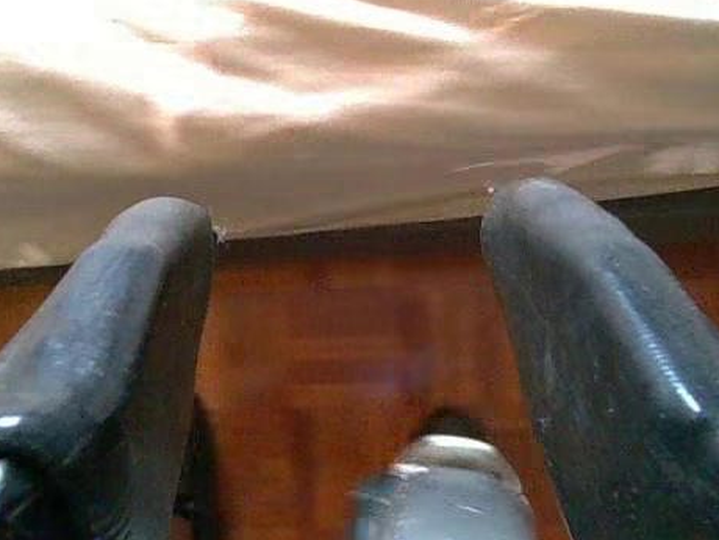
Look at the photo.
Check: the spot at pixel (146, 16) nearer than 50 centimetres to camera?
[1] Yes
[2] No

[1] Yes

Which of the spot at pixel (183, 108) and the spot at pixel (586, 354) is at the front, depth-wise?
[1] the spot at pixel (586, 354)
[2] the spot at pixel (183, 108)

[1] the spot at pixel (586, 354)

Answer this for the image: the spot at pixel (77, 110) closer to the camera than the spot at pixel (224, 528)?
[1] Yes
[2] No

[1] Yes

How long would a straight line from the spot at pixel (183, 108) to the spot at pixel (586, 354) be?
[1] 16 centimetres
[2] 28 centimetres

[2] 28 centimetres

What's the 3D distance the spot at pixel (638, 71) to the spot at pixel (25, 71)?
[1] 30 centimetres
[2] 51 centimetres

[1] 30 centimetres

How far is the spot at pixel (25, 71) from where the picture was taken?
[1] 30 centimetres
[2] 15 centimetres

[1] 30 centimetres

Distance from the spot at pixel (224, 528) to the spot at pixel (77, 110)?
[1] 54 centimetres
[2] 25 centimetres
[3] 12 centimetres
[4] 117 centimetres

[1] 54 centimetres

